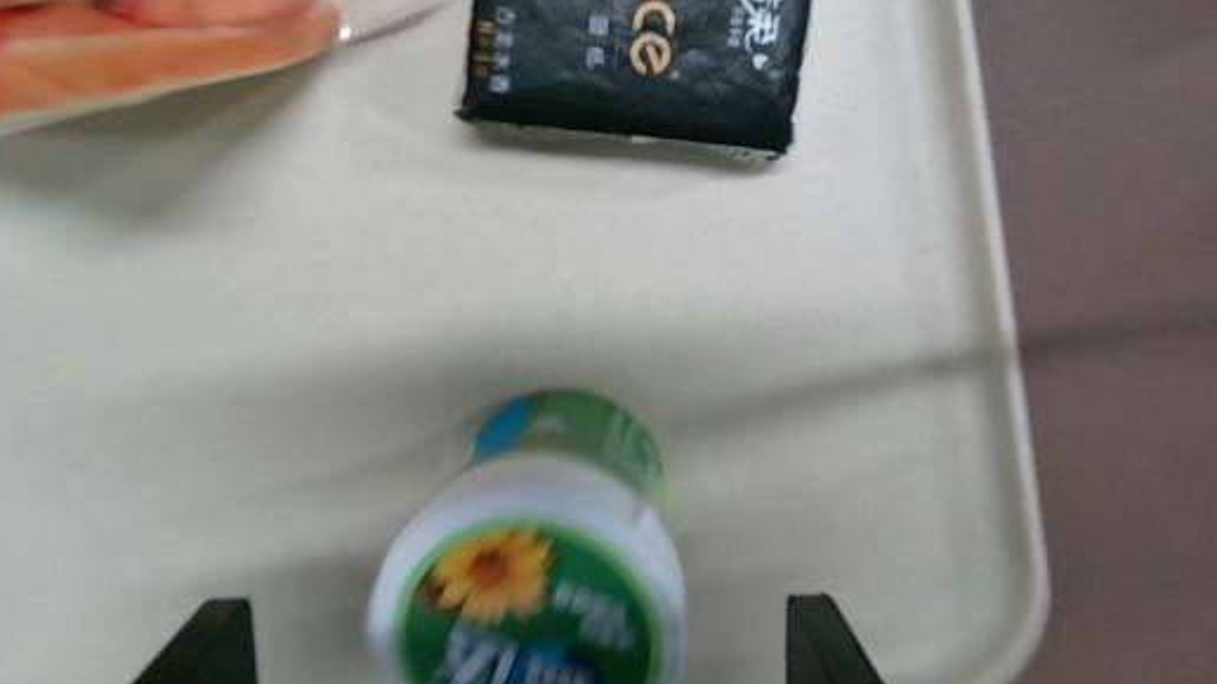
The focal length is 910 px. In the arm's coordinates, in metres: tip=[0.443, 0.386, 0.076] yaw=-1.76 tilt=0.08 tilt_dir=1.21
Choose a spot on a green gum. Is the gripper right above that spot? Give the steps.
Green gum: at (531, 612)
Going straight down, the gripper lands at: (528, 606)
Error right in the picture ≈ 0.002 m
Error up in the picture ≈ 0.001 m
Picture right, in the arm's axes = (cos(yaw), sin(yaw)) = (cos(-1.76), sin(-1.76)) = (-0.188, -0.982)
Picture up, in the arm's axes = (-sin(yaw), cos(yaw)) = (0.982, -0.188)
Move = error right × picture right + error up × picture up = 0.002 × (-0.188, -0.982) + 0.001 × (0.982, -0.188) = (0.001, -0.002) m
New position = tip + move = (0.443, 0.386) + (0.001, -0.002) = (0.444, 0.384) m
Length of the move = √(0.001² + (-0.002)²) = 0.002 m
Lined up (within 0.02 m)? 0.002 < 0.02, so yes
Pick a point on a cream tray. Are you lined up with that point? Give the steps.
Cream tray: at (178, 340)
Going straight down, the gripper lands at: (528, 606)
Error right in the picture ≈ -0.102 m
Error up in the picture ≈ 0.034 m
Picture right, in the arm's axes = (cos(yaw), sin(yaw)) = (cos(-1.76), sin(-1.76)) = (-0.188, -0.982)
Picture up, in the arm's axes = (-sin(yaw), cos(yaw)) = (0.982, -0.188)
Move = error right × picture right + error up × picture up = -0.102 × (-0.188, -0.982) + 0.034 × (0.982, -0.188) = (0.053, 0.094) m
New position = tip + move = (0.443, 0.386) + (0.053, 0.094) = (0.496, 0.480) m
Length of the move = √(0.053² + 0.094²) = 0.108 m
Lined up (within 0.02 m)? 0.108 ≥ 0.02, so no
